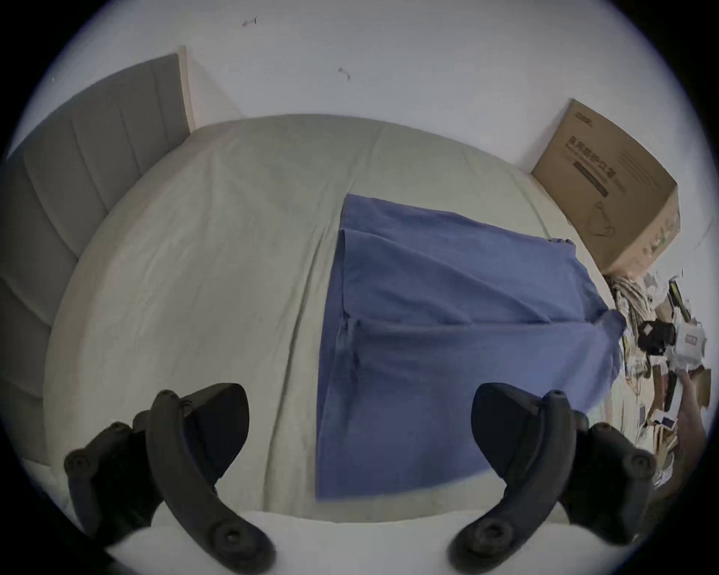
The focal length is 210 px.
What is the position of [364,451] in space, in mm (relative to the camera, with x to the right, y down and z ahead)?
(4, 137, 145)

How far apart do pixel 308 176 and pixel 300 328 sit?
0.271 m

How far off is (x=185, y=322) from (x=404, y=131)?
758 millimetres

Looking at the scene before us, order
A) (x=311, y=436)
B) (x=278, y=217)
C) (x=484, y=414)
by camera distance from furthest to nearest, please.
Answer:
(x=278, y=217) → (x=311, y=436) → (x=484, y=414)

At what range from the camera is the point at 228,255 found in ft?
0.743

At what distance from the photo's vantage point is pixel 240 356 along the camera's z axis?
17.2cm

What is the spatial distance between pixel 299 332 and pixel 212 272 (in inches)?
5.17

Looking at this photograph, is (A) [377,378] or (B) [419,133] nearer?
(A) [377,378]

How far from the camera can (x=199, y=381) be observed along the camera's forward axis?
0.495ft

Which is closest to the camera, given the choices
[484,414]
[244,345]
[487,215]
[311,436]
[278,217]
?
[484,414]

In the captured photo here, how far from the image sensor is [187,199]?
0.274 meters

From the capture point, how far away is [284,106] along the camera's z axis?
1.806 feet

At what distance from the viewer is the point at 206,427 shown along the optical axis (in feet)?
0.156

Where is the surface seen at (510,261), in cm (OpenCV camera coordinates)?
(25.4, -4.6, 29.9)

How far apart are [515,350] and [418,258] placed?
0.174 metres

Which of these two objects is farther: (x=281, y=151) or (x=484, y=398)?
(x=281, y=151)

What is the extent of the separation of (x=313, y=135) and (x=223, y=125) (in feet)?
1.331

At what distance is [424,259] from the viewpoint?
0.862ft

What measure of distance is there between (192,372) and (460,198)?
0.498 meters

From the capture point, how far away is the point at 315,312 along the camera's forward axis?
0.207 m

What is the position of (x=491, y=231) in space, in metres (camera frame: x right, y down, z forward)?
(0.241, -0.105, 0.333)

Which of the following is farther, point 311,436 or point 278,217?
point 278,217

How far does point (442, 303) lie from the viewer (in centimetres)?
23.2
